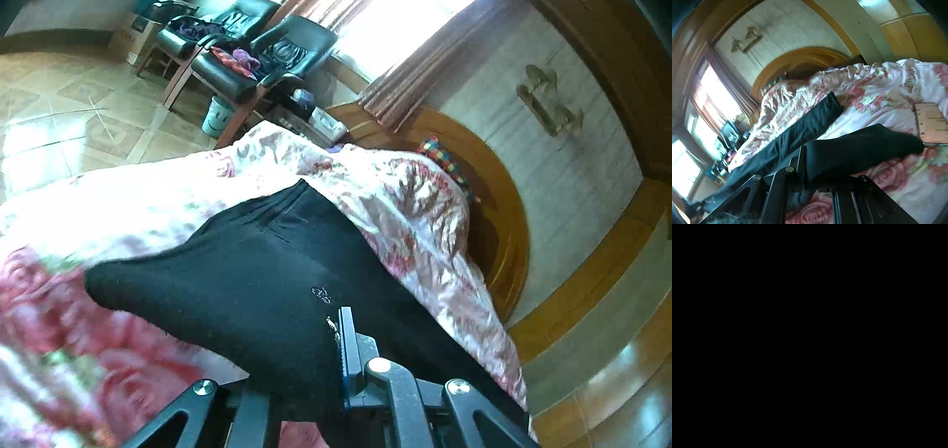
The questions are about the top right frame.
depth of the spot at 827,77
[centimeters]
The camera is 64.3 cm from the spot at 827,77.
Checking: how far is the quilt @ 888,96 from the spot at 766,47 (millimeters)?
Approximately 1965 mm.
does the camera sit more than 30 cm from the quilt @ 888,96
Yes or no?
no
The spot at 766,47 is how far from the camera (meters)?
Approximately 1.417 m.
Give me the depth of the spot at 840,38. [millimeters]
Around 1445 mm.
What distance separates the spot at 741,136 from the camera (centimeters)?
That's 183.5 cm.
